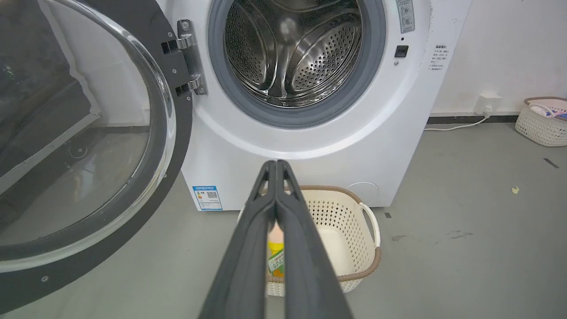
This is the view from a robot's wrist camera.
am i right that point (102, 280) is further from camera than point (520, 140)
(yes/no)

no

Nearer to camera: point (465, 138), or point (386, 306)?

point (386, 306)

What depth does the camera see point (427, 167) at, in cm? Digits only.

86.6

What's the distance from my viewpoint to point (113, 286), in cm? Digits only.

53.4

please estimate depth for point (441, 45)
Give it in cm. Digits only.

39.7

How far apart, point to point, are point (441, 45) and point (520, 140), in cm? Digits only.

102.9

